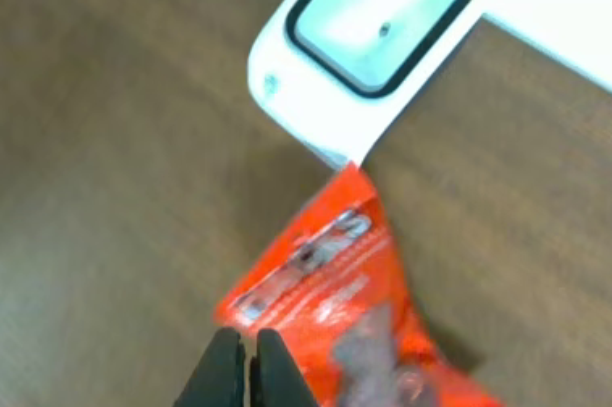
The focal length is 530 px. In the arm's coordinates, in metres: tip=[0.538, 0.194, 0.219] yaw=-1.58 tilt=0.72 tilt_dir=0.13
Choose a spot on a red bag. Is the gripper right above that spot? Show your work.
Red bag: pixel (322, 293)
Spot straight below the gripper: (291, 327)
Offset right in the image: about 0.019 m
Offset up in the image: about 0.020 m
Image right, in the arm's axes = (cos(yaw), sin(yaw)) = (cos(-1.58), sin(-1.58)) = (-0.009, -1.000)
Image up, in the arm's axes = (-sin(yaw), cos(yaw)) = (1.000, -0.009)
Move = offset right * image right + offset up * image up = 0.019 * (-0.009, -1.000) + 0.020 * (1.000, -0.009) = (0.020, -0.019) m
Target = tip + move = (0.538, 0.194) + (0.020, -0.019) = (0.558, 0.175) m
Length of the move = sqrt(0.020^2 + (-0.019)^2) = 0.028 m
Lined up (within 0.02 m)? 0.028 >= 0.02, so no
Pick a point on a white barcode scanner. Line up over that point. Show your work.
White barcode scanner: pixel (380, 10)
Spot straight below the gripper: (291, 327)
Offset right in the image: about 0.052 m
Offset up in the image: about 0.163 m
Image right, in the arm's axes = (cos(yaw), sin(yaw)) = (cos(-1.58), sin(-1.58)) = (-0.009, -1.000)
Image up, in the arm's axes = (-sin(yaw), cos(yaw)) = (1.000, -0.009)
Move = offset right * image right + offset up * image up = 0.052 * (-0.009, -1.000) + 0.163 * (1.000, -0.009) = (0.163, -0.053) m
Target = tip + move = (0.538, 0.194) + (0.163, -0.053) = (0.701, 0.141) m
Length of the move = sqrt(0.163^2 + (-0.053)^2) = 0.171 m
Lined up before moving (within 0.02 m)? 0.171 >= 0.02, so no
